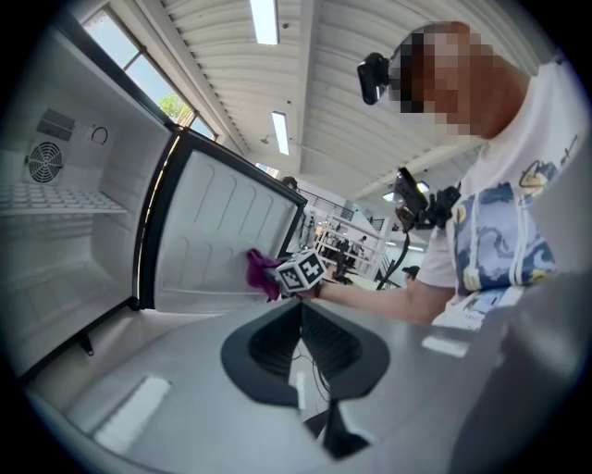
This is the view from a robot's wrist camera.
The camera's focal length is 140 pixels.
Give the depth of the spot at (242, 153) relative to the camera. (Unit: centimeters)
349.0 cm

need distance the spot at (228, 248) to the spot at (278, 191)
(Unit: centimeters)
21.5 cm

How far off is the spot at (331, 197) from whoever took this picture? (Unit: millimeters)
4109 mm

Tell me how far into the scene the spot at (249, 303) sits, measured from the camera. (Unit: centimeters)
41.4 cm

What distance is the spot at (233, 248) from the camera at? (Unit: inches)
14.1 in

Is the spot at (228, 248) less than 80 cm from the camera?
Yes

